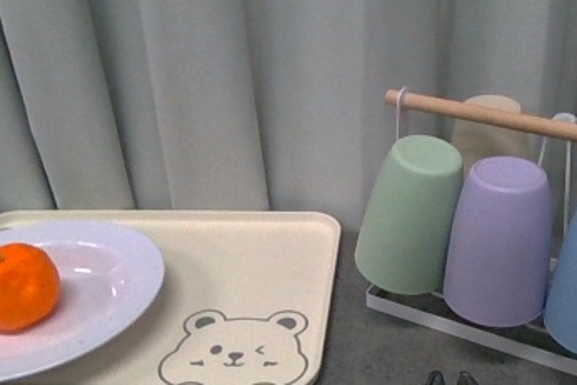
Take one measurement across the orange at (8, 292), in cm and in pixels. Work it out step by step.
Physical span ≈ 7.2 cm
Opposite edges: (8, 244), (8, 330)
Span in the image = 330 - 244 = 86 px
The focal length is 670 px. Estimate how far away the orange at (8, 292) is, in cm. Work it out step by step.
Depth = focal length × physical span / span in the image = 670 × 7.2 / 86 = 56.1 cm
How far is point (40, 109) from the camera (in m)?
0.639
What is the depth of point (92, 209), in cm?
72.3
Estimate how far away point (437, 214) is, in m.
0.479
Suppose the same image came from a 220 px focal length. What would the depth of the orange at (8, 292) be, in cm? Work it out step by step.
Depth = focal length × physical span / span in the image = 220 × 7.2 / 86 = 18.4 cm
